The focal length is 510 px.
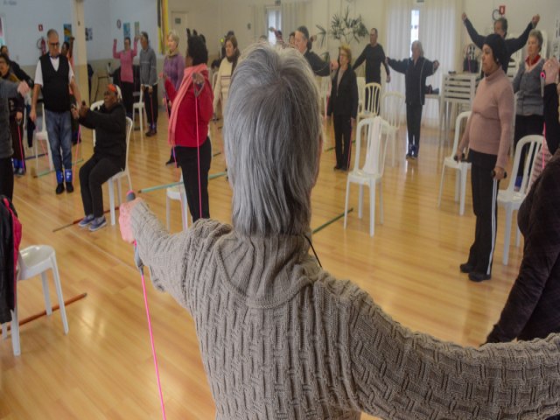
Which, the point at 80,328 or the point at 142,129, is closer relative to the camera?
the point at 80,328

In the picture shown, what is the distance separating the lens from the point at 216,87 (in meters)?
5.82

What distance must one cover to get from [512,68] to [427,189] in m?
3.64

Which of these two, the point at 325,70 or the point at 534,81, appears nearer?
the point at 534,81

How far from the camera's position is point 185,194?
421 centimetres

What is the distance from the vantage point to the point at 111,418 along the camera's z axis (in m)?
2.38

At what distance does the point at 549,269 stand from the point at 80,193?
5202 mm

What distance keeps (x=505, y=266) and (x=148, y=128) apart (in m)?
7.42

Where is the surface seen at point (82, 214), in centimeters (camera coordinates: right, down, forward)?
(-197, 5, 509)

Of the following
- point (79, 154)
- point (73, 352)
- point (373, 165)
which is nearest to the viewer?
point (73, 352)

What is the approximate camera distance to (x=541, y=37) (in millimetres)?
5102

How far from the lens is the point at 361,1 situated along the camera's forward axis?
400 inches

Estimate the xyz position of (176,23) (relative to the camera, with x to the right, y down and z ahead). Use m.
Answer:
(-2.33, -4.21, 11.50)

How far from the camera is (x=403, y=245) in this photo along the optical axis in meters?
4.28

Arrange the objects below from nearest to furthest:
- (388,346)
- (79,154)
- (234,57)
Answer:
1. (388,346)
2. (234,57)
3. (79,154)

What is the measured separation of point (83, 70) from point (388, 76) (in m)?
5.71

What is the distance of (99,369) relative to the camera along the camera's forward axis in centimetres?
274

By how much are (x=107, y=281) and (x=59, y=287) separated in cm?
67

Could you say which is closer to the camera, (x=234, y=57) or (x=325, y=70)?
(x=234, y=57)

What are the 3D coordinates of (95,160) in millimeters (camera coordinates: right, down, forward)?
(-1702, -457, 4719)

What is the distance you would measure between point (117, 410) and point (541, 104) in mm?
4889

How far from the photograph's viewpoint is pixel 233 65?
5355mm

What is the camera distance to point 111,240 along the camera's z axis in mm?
4484
